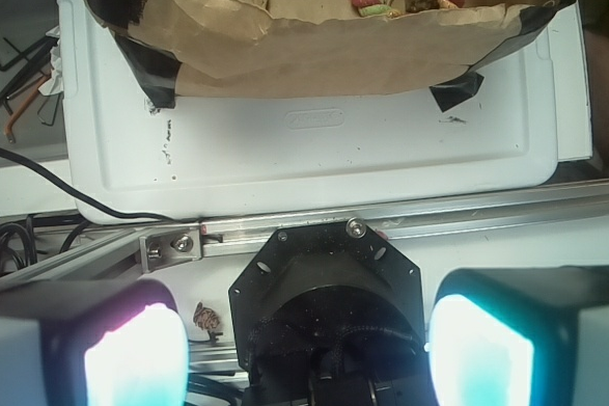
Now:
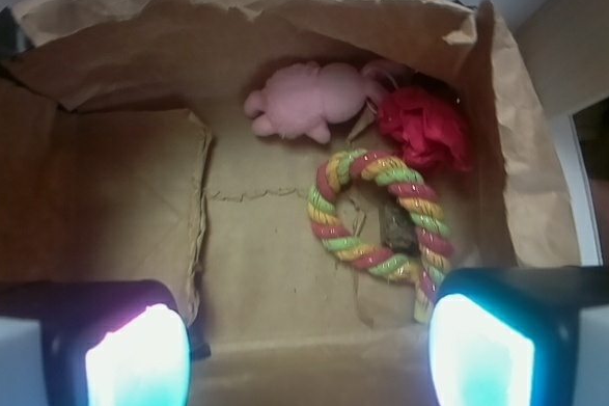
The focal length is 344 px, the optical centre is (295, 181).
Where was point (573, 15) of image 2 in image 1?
out of view
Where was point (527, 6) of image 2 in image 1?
out of view
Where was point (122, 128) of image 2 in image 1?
out of view
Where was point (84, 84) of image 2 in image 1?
out of view
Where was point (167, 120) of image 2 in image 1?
out of view
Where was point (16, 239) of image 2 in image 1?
hidden
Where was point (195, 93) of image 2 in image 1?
out of view
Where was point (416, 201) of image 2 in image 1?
out of view
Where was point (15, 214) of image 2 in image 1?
out of view
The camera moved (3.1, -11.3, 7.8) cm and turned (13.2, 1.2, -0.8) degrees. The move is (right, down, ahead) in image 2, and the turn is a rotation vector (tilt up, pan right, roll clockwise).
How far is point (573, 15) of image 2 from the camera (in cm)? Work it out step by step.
Match in image 1: out of view, so can't triangulate
Depth: about 21.0 cm
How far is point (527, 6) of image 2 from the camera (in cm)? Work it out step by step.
Match in image 1: out of view, so can't triangulate
Depth: about 23.7 cm
